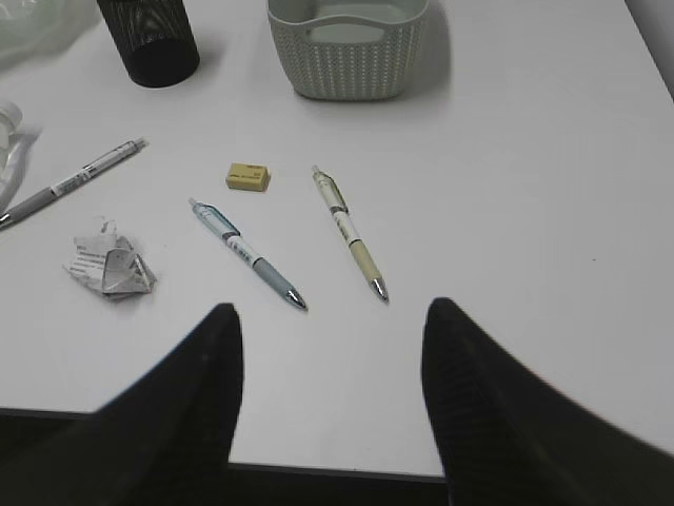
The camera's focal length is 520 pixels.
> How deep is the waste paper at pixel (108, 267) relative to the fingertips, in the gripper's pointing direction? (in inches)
9.2 in in the pointing direction.
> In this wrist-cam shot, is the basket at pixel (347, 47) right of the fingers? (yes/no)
yes
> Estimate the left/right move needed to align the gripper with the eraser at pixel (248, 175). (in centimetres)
About 6.8 cm to the left, I think.
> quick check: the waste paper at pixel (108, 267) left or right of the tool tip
Left.
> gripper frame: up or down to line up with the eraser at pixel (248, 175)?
For pointing at the eraser at pixel (248, 175), the required vertical shift in the tool frame is down.
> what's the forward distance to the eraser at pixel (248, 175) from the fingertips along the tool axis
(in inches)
Around 12.9 in to go.
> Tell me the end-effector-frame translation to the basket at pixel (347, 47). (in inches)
The hand-frame displacement from the fingertips to the basket at pixel (347, 47) is 0.7 in to the right, 1.3 in up and 14.8 in forward.
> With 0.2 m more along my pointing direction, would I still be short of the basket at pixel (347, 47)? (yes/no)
yes
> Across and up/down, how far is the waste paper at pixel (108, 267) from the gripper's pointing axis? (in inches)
You'd move 6.2 in to the left and 4.1 in down.
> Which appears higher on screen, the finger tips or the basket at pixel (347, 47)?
In the picture, the basket at pixel (347, 47) appears higher than the finger tips.
